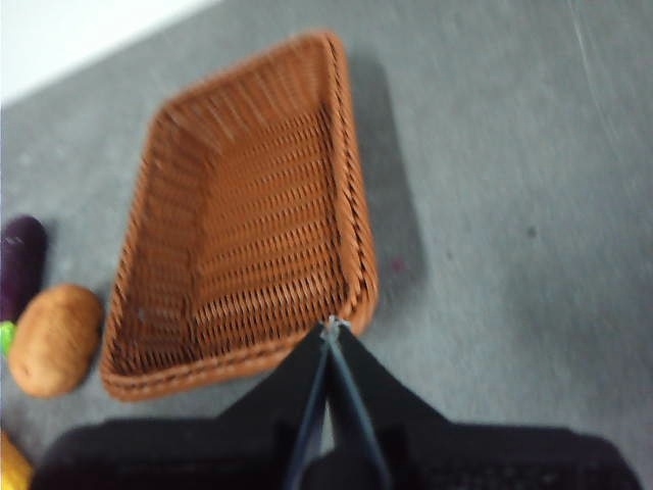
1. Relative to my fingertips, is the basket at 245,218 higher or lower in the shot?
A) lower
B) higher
B
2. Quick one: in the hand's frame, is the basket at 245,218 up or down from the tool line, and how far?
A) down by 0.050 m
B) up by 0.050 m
A
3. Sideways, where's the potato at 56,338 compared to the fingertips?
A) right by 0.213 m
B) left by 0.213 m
B
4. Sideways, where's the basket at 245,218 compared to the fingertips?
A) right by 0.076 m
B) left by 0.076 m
B
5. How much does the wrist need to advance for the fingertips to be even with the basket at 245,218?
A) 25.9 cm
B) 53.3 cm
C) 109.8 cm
A
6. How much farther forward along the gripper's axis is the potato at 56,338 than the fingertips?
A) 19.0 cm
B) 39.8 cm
A
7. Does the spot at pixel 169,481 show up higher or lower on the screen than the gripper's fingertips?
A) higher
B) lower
B
